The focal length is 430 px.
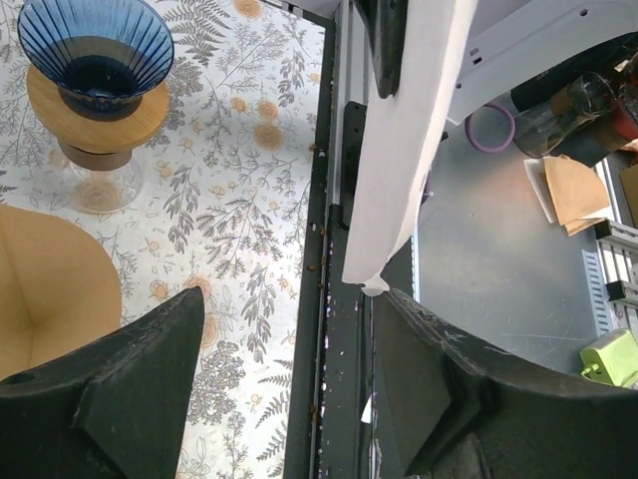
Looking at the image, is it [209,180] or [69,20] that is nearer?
[69,20]

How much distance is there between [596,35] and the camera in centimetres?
37.4

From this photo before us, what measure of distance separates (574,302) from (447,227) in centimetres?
25.4

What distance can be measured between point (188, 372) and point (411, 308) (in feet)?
0.221

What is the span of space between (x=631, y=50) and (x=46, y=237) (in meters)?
0.829

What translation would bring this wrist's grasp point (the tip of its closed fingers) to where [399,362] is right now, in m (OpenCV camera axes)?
(0.032, 0.013, -0.032)

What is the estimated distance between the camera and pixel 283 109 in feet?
1.895

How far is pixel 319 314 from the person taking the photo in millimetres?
499

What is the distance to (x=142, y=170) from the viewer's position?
0.465 m

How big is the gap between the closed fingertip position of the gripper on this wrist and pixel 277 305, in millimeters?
335

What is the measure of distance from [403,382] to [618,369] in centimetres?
67.3

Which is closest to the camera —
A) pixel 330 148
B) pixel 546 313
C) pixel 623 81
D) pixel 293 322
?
pixel 293 322

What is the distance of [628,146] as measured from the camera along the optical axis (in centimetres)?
257.2

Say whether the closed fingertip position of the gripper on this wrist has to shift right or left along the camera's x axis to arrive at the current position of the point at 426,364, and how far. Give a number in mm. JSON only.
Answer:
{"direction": "right", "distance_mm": 33}

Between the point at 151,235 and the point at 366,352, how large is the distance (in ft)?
0.906

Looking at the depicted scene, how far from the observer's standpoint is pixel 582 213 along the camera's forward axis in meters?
0.744

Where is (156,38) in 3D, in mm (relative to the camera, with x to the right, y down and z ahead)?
(-119, -146, 306)

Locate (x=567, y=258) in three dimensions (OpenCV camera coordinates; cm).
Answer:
(40.6, 3.2, 71.8)

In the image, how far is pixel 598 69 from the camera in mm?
700

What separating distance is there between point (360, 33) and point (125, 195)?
1.528 feet

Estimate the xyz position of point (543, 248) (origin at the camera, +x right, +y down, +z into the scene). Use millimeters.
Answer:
(358, 15, 701)

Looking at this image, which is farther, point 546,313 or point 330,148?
point 546,313

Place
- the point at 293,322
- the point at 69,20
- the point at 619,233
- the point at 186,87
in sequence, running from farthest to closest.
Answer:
the point at 619,233 > the point at 186,87 > the point at 293,322 > the point at 69,20

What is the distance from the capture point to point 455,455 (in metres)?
0.077

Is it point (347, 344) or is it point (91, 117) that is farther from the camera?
point (347, 344)

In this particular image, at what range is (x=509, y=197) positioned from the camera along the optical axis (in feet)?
2.329

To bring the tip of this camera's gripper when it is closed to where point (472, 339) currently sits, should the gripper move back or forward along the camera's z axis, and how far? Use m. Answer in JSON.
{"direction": "back", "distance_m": 0.051}
